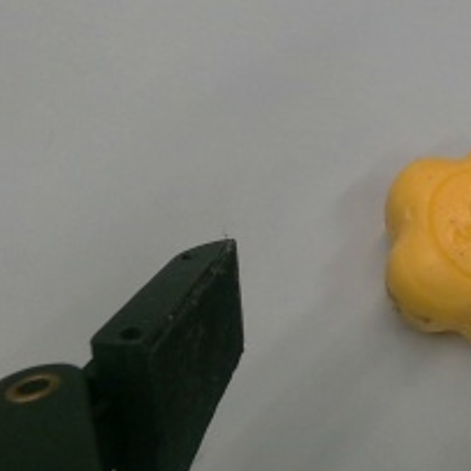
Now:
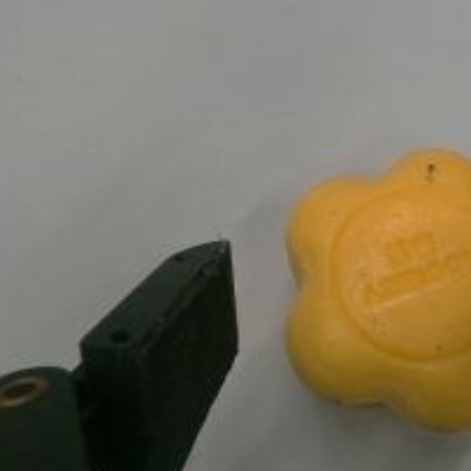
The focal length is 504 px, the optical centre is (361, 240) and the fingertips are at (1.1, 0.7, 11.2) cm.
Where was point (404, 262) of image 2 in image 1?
out of view
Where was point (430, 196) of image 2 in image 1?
out of view
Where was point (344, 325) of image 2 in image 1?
[439, 256]
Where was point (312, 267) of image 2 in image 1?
[413, 216]
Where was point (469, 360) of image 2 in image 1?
out of view
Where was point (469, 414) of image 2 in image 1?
out of view
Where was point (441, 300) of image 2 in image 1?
out of view
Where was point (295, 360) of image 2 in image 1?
[396, 284]
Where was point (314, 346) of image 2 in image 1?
[416, 270]
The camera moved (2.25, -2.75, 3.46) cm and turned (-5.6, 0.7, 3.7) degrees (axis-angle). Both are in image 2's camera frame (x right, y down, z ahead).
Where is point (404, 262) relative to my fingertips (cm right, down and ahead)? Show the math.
In image 1: out of view, so can't triangulate
Depth: about 10.5 cm
Right of the camera = (x - centre x) * depth / focal length = (404 - 361) * 10.5 / 504 = 0.9 cm
Down from the camera = (y - centre y) * depth / focal length = (262 - 240) * 10.5 / 504 = 0.5 cm
Offset = (right, down, depth) - fingertips = (0.9, 0.5, 10.5) - (1.1, 0.7, 11.2) = (-0.2, -0.2, -0.7) cm
Is that point where the fingertips would close? yes
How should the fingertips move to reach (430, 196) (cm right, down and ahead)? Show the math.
In image 1: out of view, so can't triangulate
Depth: about 11.1 cm
Right of the camera = (x - centre x) * depth / focal length = (430 - 361) * 11.1 / 504 = 1.5 cm
Down from the camera = (y - centre y) * depth / focal length = (196 - 240) * 11.1 / 504 = -1.0 cm
Offset = (right, down, depth) - fingertips = (1.5, -1.0, 11.1) - (1.1, 0.7, 11.2) = (0.4, -1.7, -0.1) cm
Is that point where the fingertips would close? maybe
